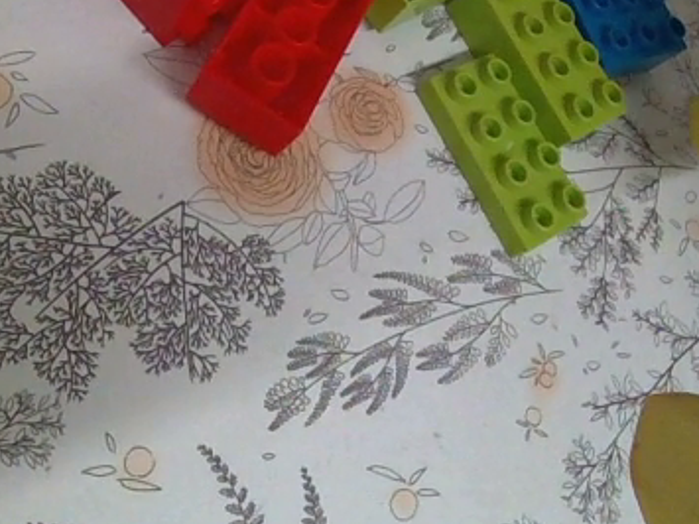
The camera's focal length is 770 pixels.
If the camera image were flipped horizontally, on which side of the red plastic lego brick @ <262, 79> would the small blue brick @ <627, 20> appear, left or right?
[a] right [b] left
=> [b]
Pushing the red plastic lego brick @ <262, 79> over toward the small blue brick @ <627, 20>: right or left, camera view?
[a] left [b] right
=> [b]
